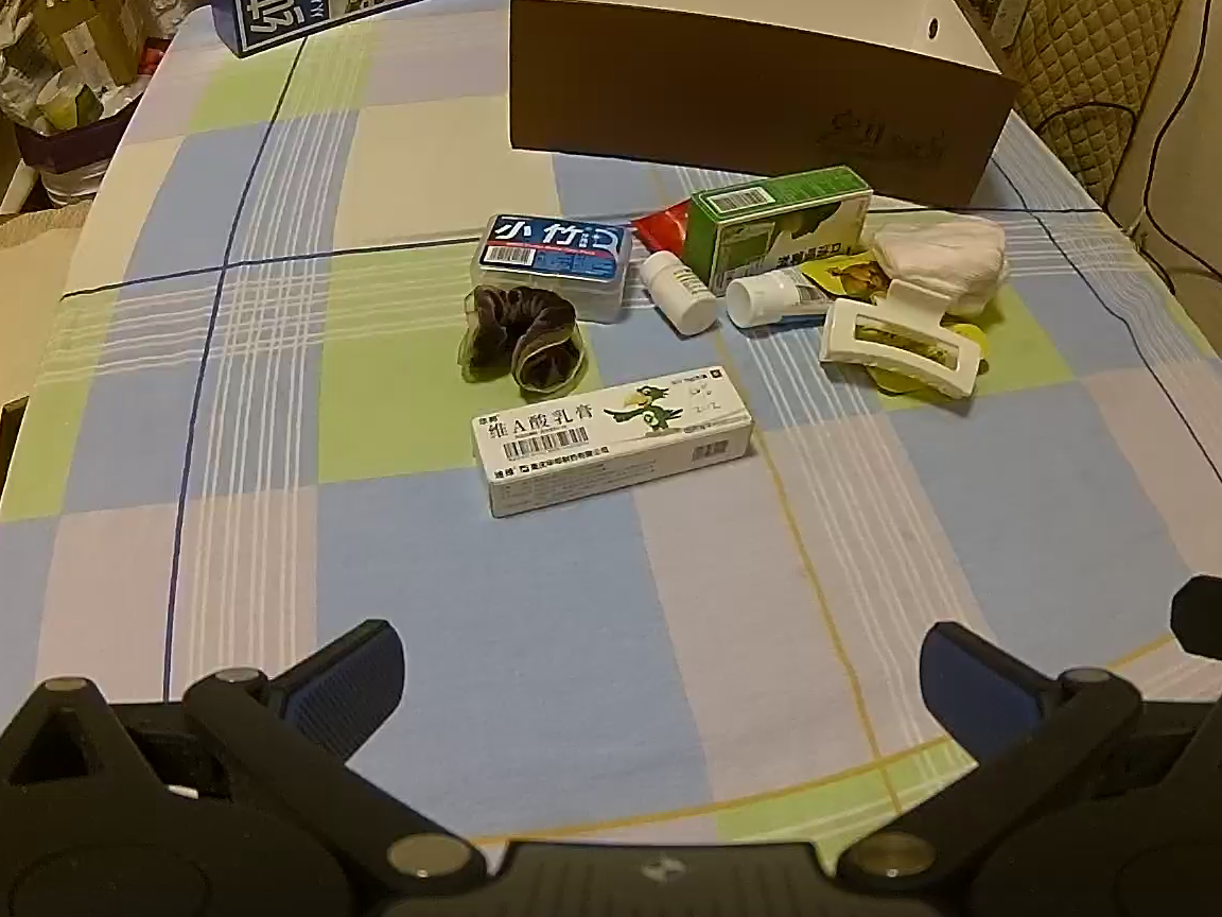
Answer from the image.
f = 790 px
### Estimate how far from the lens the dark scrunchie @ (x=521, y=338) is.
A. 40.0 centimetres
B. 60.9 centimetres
A

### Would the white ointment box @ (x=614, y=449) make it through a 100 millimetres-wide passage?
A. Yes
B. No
A

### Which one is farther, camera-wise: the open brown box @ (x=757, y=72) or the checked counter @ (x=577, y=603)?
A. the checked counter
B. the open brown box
B

